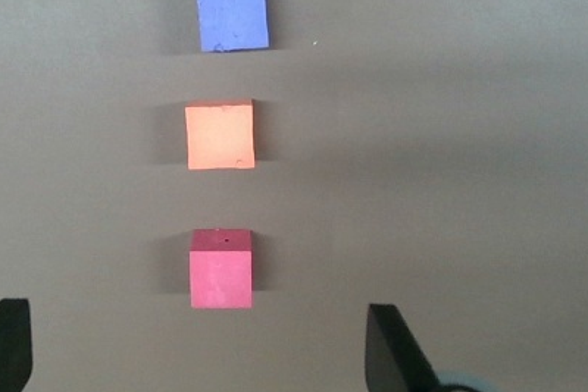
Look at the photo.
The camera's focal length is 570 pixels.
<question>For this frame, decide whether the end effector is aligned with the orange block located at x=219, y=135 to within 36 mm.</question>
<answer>yes</answer>
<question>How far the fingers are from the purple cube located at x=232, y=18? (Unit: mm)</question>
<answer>386 mm</answer>
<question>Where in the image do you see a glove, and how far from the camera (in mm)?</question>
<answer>No glove in view, so I can't say.</answer>
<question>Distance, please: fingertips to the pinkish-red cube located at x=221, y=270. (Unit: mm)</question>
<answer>400 mm</answer>
